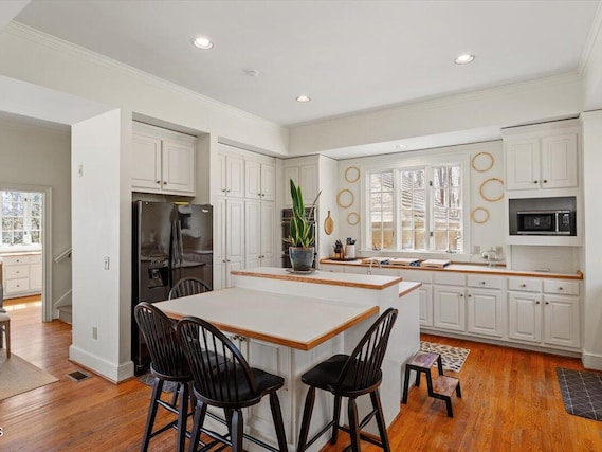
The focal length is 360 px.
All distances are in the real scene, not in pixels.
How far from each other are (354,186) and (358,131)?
1097 millimetres

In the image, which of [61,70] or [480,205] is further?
[480,205]

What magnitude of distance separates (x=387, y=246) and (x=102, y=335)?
3.85 metres

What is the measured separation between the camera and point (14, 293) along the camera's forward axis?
6.85 meters

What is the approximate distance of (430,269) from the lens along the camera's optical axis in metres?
4.44

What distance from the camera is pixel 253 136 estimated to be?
4790 millimetres

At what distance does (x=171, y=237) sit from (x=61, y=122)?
1.65m

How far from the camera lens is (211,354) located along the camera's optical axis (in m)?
2.24

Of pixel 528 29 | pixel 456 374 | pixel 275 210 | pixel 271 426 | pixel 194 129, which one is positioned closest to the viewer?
pixel 271 426

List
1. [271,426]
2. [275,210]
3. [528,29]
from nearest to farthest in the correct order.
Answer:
[271,426] < [528,29] < [275,210]

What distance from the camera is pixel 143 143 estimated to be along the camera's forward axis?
12.2ft

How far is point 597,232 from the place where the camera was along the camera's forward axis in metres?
3.37

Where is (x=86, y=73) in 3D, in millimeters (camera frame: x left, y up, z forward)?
(1816, 1289, 3080)

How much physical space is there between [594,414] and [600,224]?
1.72 meters

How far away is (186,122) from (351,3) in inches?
87.2

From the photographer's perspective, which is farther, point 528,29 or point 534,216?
point 534,216

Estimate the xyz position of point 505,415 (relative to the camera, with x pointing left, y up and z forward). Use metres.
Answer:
(-1.50, -1.39, 2.62)

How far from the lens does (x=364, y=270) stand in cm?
489

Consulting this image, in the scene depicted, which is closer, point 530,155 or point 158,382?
point 158,382

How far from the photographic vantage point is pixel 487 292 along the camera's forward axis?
407cm

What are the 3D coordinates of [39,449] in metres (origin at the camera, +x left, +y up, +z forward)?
(1.66, -1.42, 2.32)

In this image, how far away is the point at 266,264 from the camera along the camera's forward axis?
17.4 feet

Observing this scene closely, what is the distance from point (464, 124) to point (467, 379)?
2.68 m
